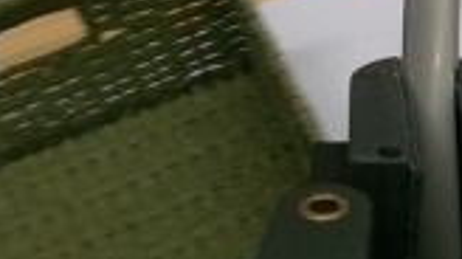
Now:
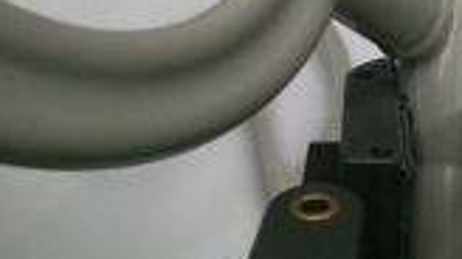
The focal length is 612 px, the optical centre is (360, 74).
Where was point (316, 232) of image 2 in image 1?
on the gripper
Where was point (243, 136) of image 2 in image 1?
out of view
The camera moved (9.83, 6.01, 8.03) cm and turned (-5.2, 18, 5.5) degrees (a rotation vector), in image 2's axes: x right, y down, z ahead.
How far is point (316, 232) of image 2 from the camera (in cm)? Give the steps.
In image 1: it moves with the camera, so can't triangulate
Depth ≈ 6.6 cm
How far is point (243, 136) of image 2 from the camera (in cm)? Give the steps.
In image 1: out of view, so can't triangulate
Depth ≈ 26.9 cm
